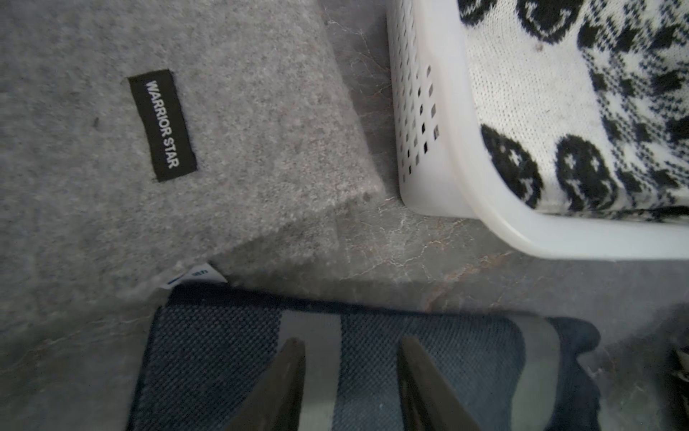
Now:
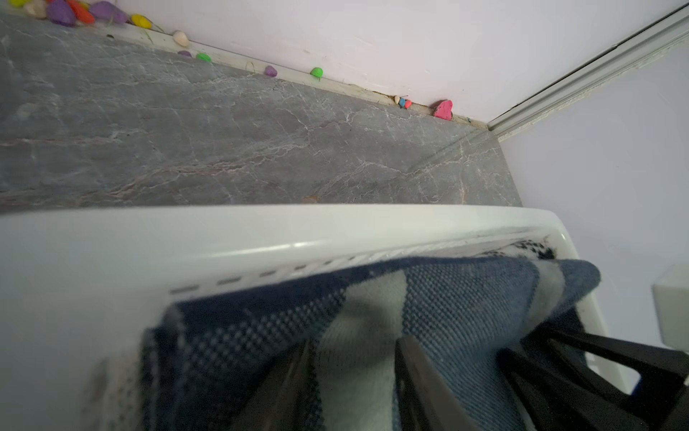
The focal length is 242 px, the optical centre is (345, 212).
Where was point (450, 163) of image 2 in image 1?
out of view
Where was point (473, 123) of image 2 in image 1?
out of view
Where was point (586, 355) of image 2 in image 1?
out of view
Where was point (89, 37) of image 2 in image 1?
out of view
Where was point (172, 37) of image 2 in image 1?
out of view
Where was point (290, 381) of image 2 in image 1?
on the gripper
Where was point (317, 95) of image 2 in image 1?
out of view
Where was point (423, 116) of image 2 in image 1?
out of view
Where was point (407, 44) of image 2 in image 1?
out of view
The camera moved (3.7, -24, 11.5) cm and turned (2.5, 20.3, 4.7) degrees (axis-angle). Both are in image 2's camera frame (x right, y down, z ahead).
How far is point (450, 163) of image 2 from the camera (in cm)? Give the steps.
Same point in image 1: out of view, so can't triangulate
Depth by eye ≈ 35.2 cm
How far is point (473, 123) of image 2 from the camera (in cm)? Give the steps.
Same point in image 1: out of view, so can't triangulate
Depth by eye ≈ 46.0 cm
